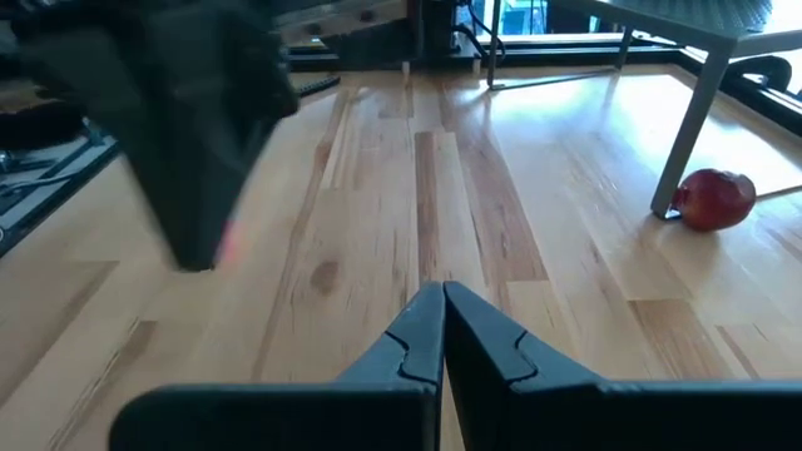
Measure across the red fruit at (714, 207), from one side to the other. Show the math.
Actual size ≈ 4.4 cm
Opposite edges: (714, 169), (714, 229)
Apparent size = 229 - 169 = 60 px
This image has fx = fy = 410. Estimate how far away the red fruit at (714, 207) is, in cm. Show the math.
Distance from the camera = focal length * actual size / apparent size = 410 * 4.4 / 60 = 30.1 cm
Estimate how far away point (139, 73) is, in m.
0.128
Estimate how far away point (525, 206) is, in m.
0.342
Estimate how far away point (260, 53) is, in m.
0.137
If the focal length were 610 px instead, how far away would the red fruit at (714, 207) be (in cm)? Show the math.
Distance from the camera = focal length * actual size / apparent size = 610 * 4.4 / 60 = 44.7 cm
